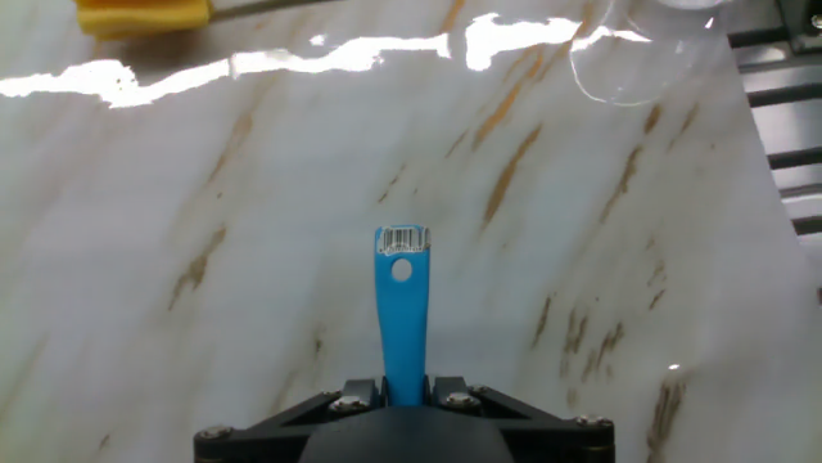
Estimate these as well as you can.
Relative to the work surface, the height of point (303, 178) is 0.0 cm.
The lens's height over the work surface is 31.5 cm.
